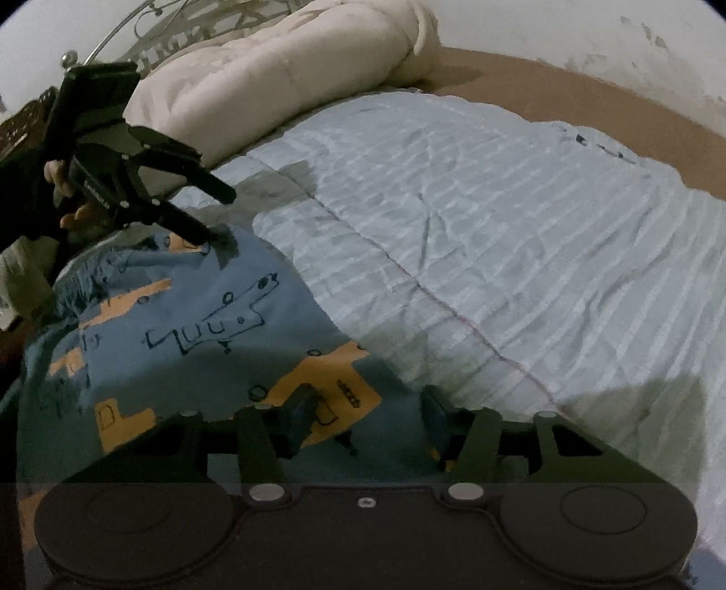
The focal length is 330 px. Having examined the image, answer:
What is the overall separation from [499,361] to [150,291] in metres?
0.248

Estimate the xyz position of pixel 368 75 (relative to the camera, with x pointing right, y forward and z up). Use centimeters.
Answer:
(0.1, 55.6, 47.0)

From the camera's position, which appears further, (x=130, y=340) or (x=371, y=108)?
(x=371, y=108)

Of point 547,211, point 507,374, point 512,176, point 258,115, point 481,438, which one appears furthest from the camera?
point 258,115

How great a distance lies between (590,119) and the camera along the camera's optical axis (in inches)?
18.76

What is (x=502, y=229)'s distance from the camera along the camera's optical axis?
218 mm

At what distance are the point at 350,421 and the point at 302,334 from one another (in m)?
0.061

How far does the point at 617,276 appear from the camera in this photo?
0.170 metres

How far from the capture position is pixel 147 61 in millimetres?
811

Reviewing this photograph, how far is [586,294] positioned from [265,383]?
0.602 ft

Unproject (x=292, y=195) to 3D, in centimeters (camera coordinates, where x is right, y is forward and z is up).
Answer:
(-7.3, 31.1, 11.3)

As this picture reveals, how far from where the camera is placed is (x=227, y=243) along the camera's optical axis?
249mm

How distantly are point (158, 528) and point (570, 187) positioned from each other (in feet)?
1.045

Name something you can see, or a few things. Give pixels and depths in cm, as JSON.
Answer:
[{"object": "pants", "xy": [200, 327], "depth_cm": 19.0}, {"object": "rolled quilt", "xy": [282, 68], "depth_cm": 42.1}, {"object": "bed", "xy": [499, 227], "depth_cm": 22.0}]

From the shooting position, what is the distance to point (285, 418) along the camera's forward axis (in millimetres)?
101

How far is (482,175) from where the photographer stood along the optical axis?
10.58 inches

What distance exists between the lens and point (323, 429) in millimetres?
144

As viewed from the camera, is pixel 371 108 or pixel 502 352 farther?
pixel 371 108
